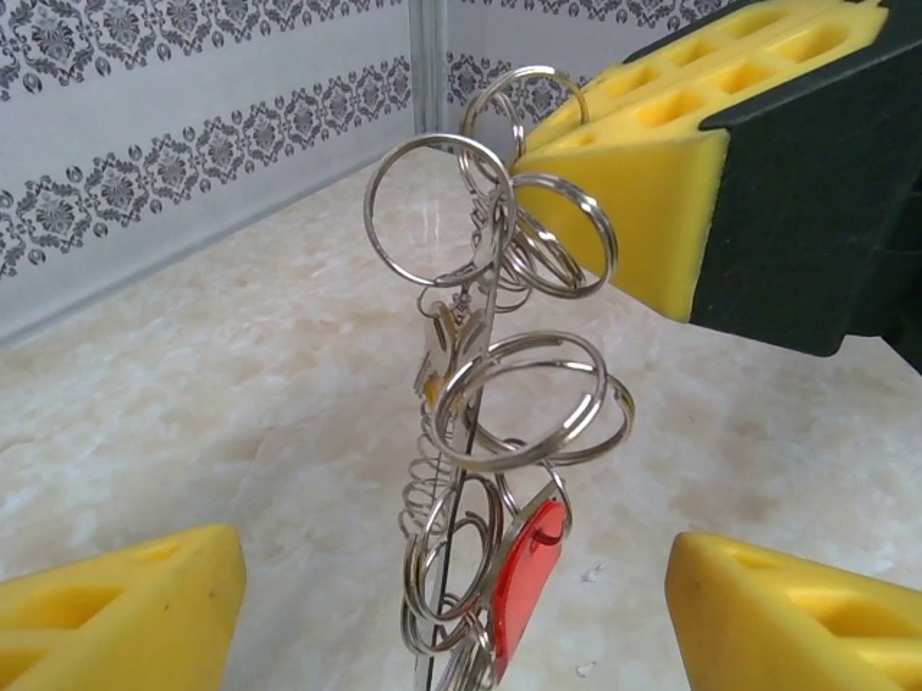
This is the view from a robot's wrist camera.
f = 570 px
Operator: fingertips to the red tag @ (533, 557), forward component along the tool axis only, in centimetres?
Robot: 0.7 centimeters
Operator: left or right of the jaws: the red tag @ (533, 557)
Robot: Right
